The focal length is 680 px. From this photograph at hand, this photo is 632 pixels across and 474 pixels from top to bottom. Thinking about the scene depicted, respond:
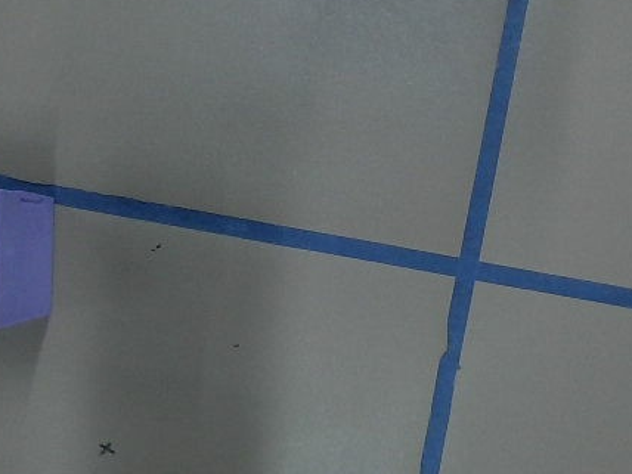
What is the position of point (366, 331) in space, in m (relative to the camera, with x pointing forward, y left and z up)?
(0.357, -0.027, -0.050)

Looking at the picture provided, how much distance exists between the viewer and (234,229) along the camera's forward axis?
35.7cm

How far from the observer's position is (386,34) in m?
0.355

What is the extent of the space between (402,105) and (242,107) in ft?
0.272

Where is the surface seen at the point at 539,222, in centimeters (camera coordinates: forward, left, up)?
(35.5, -11.7, 0.8)

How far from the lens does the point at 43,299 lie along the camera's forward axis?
34.6 cm

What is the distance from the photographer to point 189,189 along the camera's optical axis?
357mm

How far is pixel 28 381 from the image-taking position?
35.8cm

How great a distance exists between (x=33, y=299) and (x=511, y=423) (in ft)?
0.822

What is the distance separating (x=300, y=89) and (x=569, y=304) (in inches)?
7.11

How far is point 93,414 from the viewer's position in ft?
1.174

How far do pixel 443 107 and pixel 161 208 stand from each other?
0.511ft

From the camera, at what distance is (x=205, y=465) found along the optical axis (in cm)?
35.8

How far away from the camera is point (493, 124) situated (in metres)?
0.355

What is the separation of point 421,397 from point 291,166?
0.457 ft

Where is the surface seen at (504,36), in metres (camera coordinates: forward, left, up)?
(0.354, -0.098, 0.105)

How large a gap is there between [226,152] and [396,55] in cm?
10.2

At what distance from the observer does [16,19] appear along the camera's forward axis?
1.169 feet
